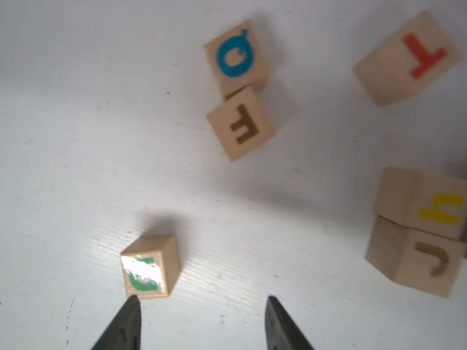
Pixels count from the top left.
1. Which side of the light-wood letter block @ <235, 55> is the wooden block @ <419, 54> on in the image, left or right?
right
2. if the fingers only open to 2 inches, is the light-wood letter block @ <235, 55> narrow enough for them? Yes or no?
yes
